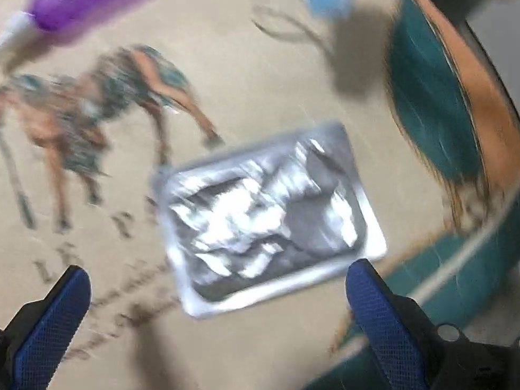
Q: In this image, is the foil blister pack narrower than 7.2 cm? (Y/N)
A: N
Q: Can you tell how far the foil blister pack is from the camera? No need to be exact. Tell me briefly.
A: I'd say 15 cm.
